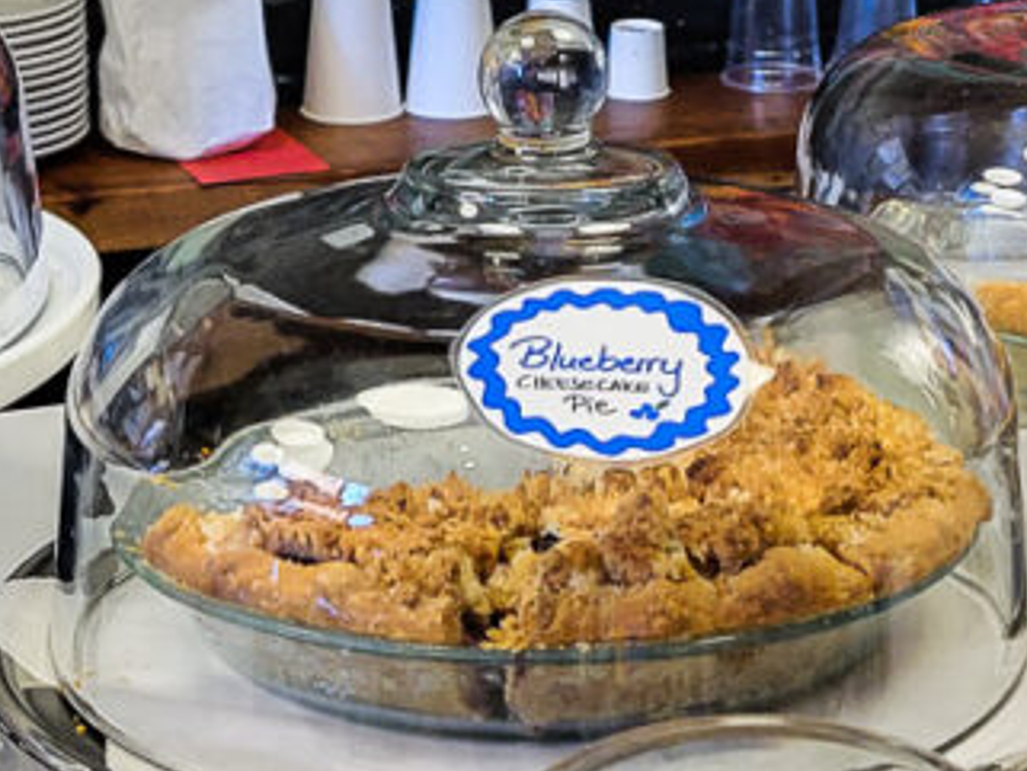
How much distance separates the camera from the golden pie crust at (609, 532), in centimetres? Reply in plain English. Somewhere near 99.0 cm.
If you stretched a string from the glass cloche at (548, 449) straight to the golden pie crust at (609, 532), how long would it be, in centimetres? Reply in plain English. 3.0 cm or so.
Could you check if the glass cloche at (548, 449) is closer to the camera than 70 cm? No
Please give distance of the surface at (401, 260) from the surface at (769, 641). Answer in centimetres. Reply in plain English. Straight line: 16.1 cm.
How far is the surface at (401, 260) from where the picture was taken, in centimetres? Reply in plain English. 106.9 cm from the camera.
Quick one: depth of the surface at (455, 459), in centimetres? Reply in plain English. Roughly 101.8 cm from the viewpoint.
